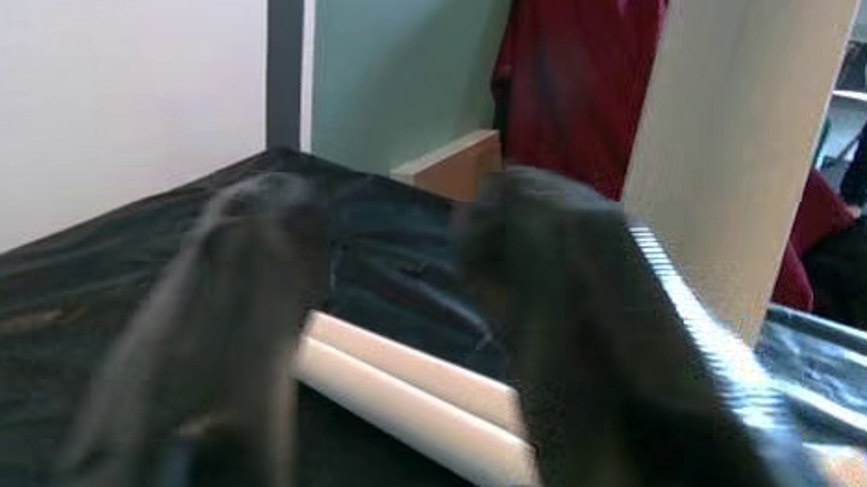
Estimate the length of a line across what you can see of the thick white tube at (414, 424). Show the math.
Actual size: about 3.5 cm
Endpoints: (405, 444), (430, 394)
Size in the image = sqrt((430 - 405)^2 + (444 - 394)^2) = 56 px
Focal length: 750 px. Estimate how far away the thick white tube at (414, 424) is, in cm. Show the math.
Depth = focal length * actual size / size in the image = 750 * 3.5 / 56 = 46.9 cm
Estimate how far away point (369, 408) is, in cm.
51.0
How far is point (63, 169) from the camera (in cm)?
85.5
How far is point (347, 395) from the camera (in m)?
0.53
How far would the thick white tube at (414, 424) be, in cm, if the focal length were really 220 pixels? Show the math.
Depth = focal length * actual size / size in the image = 220 * 3.5 / 56 = 13.8 cm
